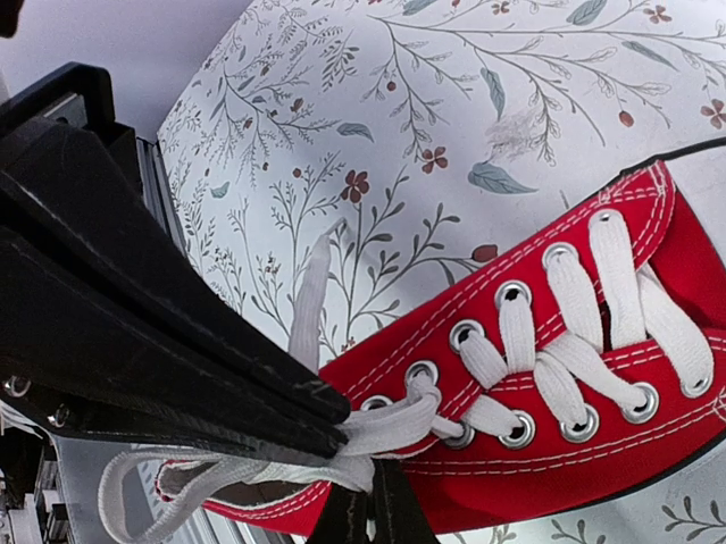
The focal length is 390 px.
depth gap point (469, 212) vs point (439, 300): 5 centimeters
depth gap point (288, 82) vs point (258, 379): 21 centimeters
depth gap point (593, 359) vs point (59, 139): 3 centimeters
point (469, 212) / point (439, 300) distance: 7 centimeters
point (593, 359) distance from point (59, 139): 12 centimeters
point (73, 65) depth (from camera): 7 centimeters
